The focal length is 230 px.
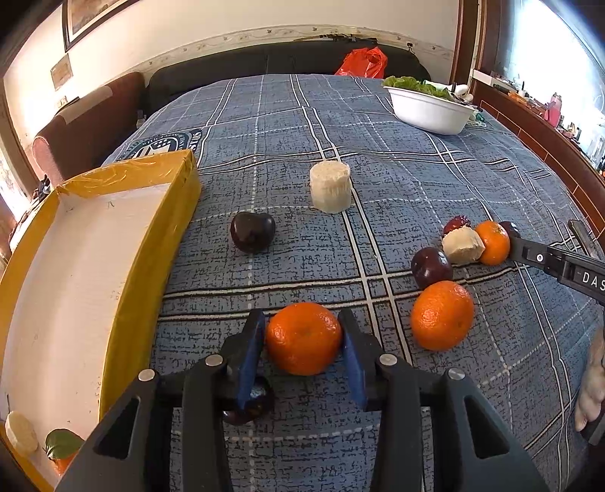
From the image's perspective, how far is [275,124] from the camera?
282mm

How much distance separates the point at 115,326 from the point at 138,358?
0.083ft

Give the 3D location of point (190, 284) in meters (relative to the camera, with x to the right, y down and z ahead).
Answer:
(-0.073, 0.019, 0.140)

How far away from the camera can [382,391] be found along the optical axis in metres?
0.064

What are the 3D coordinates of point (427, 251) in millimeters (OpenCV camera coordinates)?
(77, -2, 128)

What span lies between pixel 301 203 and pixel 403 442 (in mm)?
171

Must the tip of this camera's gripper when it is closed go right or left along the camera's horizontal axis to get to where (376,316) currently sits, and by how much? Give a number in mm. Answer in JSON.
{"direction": "right", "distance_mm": 43}

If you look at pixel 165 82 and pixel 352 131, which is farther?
pixel 165 82

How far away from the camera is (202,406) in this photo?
0.174 ft

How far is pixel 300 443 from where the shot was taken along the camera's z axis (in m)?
0.085

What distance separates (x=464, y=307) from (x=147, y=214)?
249 mm

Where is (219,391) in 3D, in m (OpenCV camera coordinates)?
(-0.027, 0.046, 0.065)

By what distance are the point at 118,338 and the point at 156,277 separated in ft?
0.161

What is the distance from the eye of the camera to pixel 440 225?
0.552 ft

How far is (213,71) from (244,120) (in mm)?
1233

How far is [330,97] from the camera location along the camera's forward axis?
367mm

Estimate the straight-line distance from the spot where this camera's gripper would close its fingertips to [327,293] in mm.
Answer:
20

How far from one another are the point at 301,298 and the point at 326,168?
9.6 centimetres

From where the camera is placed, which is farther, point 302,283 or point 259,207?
point 259,207

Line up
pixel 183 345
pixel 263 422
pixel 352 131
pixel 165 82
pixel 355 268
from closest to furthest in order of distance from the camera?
pixel 263 422 < pixel 183 345 < pixel 355 268 < pixel 352 131 < pixel 165 82

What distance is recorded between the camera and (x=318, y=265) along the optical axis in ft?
0.487

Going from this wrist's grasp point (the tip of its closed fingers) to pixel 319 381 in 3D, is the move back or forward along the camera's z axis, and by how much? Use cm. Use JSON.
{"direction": "back", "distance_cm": 2.5}

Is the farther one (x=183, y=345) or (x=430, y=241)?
(x=430, y=241)

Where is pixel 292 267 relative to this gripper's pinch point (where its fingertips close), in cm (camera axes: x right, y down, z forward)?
(-0.5, -2.6, 1.7)

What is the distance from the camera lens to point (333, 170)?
163 millimetres

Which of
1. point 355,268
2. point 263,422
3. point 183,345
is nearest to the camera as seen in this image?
point 263,422

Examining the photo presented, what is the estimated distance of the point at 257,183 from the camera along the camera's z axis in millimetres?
204
